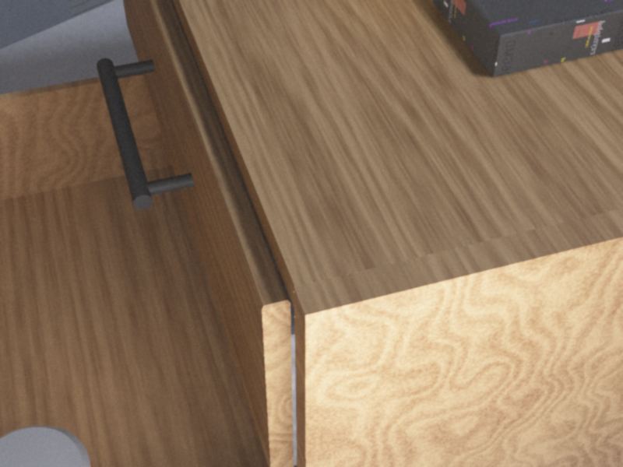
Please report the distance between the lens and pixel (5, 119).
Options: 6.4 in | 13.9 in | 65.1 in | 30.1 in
30.1 in
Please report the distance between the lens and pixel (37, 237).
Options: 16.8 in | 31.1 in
31.1 in
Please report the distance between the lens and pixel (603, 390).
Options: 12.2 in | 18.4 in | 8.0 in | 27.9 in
18.4 in
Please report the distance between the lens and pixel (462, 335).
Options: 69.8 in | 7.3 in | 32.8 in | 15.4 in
15.4 in
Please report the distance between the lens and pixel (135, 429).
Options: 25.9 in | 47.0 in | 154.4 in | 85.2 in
25.9 in
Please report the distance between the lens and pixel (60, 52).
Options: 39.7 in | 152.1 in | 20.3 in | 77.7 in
39.7 in
